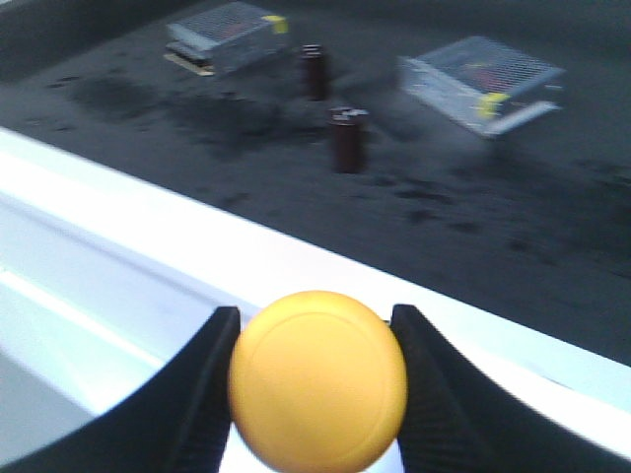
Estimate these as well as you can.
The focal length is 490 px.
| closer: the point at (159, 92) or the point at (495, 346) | The point at (495, 346). |
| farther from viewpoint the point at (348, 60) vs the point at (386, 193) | The point at (348, 60). |
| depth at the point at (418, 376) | 4 inches. |
